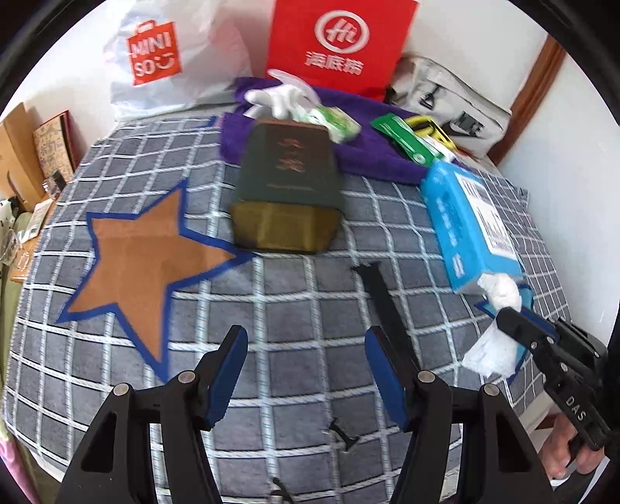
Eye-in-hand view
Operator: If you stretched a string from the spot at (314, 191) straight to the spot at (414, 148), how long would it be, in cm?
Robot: I get 26.1 cm.
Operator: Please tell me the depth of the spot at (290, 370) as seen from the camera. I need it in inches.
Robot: Roughly 6.2 in from the viewpoint.
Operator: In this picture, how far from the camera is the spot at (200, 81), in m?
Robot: Close to 0.245 m.
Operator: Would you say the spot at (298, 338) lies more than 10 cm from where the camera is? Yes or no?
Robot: Yes.
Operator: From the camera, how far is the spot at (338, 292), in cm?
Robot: Estimated at 19.5 cm.
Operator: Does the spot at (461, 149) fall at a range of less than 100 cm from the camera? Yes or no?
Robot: Yes.
